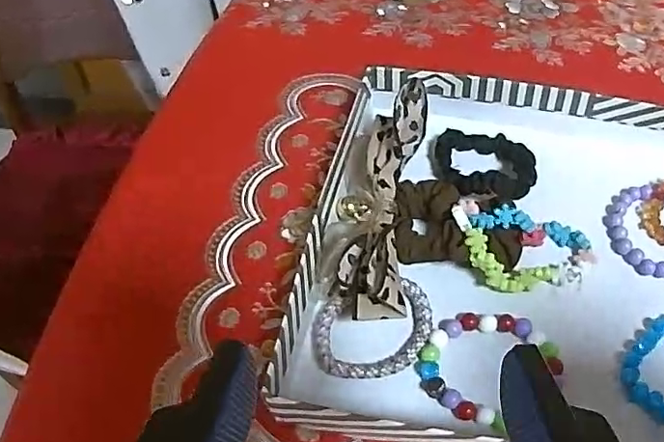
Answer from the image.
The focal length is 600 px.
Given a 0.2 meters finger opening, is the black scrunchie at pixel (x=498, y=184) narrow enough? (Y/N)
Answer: Y
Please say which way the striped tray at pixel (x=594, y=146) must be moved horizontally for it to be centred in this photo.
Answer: Left
